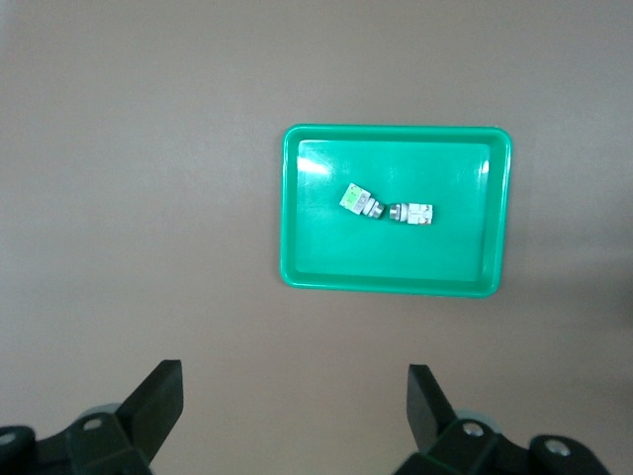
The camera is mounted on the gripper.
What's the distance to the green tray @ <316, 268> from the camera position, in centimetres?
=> 62.6
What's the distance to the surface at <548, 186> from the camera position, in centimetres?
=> 57.4
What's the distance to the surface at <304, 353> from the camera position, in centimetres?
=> 64.7
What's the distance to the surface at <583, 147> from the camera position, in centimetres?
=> 56.2
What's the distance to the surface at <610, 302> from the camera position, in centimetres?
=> 58.6
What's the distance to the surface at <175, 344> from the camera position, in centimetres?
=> 66.9
